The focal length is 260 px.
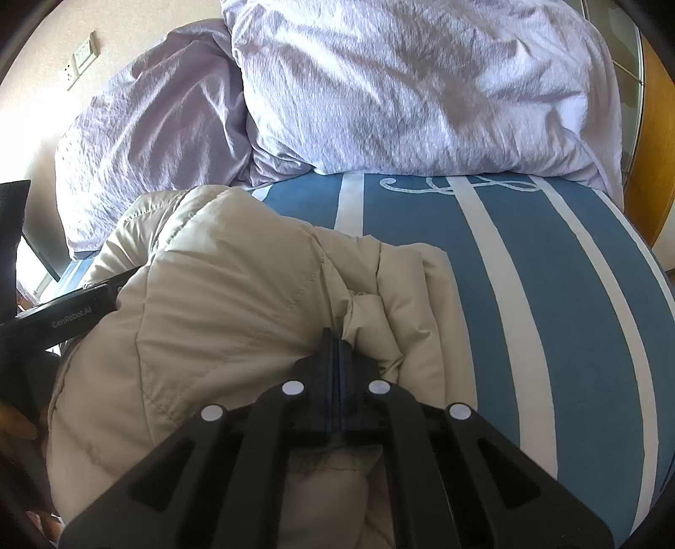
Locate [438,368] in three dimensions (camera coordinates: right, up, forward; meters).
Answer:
(0.042, -0.038, 0.097)

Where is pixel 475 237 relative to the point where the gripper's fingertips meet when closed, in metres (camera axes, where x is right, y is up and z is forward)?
(0.120, 0.070, 0.076)

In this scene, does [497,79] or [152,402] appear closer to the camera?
[152,402]

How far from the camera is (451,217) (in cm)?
22.9

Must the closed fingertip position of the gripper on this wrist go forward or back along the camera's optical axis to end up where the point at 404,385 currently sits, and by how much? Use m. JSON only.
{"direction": "back", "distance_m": 0.033}

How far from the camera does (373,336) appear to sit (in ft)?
0.341

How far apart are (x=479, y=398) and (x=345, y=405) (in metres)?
0.098

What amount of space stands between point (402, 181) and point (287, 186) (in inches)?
5.90

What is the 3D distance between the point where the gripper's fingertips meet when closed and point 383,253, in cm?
5.3

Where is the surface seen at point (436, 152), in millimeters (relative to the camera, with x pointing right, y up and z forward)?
(108, 135, 249)

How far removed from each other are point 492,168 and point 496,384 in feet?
0.812

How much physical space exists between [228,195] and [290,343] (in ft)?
0.270

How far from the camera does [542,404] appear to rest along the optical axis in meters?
0.105

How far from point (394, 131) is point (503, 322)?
0.707ft

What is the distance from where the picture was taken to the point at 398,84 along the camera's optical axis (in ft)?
0.665

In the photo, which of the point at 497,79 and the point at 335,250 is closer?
the point at 335,250

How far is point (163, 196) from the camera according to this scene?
0.562 feet

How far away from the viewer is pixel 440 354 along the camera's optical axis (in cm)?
10.1

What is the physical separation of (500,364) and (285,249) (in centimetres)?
14.2

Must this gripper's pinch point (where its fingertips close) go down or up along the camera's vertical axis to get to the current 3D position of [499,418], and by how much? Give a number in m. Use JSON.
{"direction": "down", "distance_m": 0.044}

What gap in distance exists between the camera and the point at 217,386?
85 mm

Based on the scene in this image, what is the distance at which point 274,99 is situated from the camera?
0.242m

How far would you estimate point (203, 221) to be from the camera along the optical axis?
115 mm

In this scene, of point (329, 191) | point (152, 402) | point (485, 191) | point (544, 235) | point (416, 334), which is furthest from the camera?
point (329, 191)

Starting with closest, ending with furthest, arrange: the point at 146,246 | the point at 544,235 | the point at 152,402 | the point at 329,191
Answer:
1. the point at 152,402
2. the point at 146,246
3. the point at 544,235
4. the point at 329,191

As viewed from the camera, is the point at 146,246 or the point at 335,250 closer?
the point at 335,250

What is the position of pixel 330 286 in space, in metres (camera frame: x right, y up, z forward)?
(-0.003, -0.005, 0.120)
